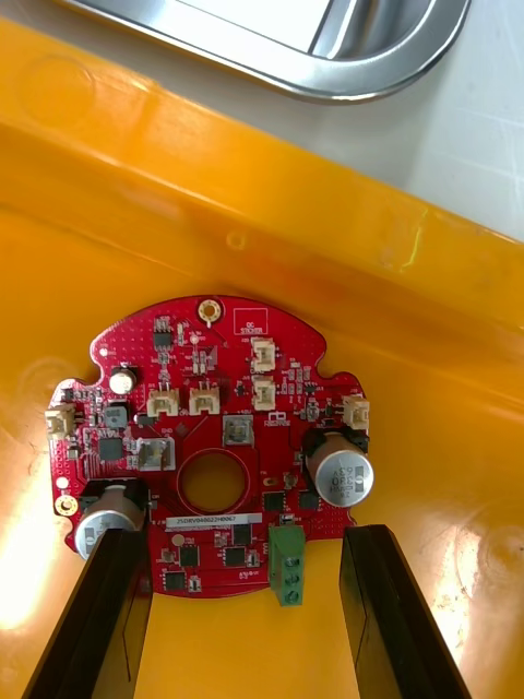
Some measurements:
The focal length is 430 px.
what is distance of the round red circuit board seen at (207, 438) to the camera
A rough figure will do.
5 inches
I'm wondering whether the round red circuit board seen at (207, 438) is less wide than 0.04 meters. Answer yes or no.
no
